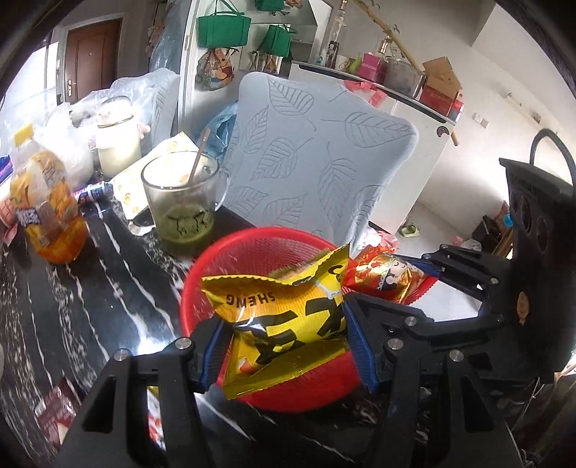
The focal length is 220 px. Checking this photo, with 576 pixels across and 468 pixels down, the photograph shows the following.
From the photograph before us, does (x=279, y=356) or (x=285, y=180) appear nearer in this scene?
(x=279, y=356)

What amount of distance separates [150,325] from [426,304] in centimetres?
152.5

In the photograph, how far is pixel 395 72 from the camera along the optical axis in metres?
0.879

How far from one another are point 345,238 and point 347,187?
0.113 m

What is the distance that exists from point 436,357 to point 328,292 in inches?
2.20

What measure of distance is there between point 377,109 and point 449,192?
216.2 centimetres

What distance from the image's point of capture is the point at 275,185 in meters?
0.510

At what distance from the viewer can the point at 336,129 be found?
43.4 cm

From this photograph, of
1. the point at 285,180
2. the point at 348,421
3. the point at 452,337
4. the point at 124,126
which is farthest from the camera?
the point at 285,180

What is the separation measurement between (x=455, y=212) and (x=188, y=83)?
2931 mm

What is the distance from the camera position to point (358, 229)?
478mm

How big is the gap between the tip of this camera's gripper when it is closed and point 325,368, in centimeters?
7.2

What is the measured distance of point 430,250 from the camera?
1.621 metres

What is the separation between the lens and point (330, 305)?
0.291 feet

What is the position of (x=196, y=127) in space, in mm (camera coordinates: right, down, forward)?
(-810, -1040, 1672)

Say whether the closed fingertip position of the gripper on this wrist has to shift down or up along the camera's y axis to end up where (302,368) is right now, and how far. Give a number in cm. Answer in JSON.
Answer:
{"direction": "down", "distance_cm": 3.0}

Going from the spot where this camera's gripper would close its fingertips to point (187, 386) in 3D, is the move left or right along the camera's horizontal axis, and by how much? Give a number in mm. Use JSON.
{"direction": "left", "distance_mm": 31}

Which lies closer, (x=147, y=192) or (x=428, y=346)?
(x=428, y=346)

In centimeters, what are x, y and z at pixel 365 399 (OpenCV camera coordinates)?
(8.2, 16.1, 17.7)

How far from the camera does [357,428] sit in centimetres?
15.4

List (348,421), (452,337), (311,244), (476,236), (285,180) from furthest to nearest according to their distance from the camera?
(476,236) → (285,180) → (311,244) → (348,421) → (452,337)

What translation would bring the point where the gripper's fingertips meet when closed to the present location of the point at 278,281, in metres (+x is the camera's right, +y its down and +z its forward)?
(-0.004, -0.019, -0.038)

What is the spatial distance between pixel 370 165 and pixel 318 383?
0.413 m

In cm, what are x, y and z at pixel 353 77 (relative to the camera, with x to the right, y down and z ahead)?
(41.6, -104.3, 105.7)

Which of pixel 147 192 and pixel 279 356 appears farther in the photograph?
pixel 147 192

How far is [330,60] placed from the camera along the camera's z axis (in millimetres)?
1122

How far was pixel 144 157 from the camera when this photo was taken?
0.307 m
